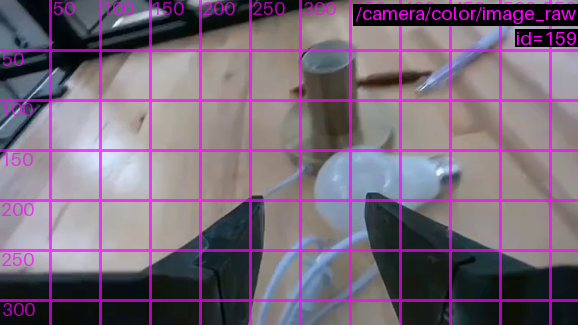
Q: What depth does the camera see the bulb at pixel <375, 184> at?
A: Roughly 6.4 inches from the viewpoint.
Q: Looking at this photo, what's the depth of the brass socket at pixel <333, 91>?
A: About 8.4 inches.
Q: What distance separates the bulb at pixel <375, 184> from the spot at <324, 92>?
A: About 3.4 inches.
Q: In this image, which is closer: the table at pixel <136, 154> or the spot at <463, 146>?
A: The spot at <463, 146> is nearer.
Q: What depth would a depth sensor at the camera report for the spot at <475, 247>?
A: 2.6 inches from the camera.
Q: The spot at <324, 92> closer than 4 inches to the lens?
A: nope
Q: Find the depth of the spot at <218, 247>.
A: Around 2.6 inches.
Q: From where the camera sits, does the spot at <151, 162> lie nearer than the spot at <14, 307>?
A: nope
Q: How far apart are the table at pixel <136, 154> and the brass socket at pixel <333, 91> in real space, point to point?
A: About 8.9 inches, straight-line.
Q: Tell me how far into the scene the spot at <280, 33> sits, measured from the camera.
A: The camera is 17.4 inches from the spot at <280, 33>.
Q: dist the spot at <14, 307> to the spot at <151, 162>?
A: ~11.2 inches
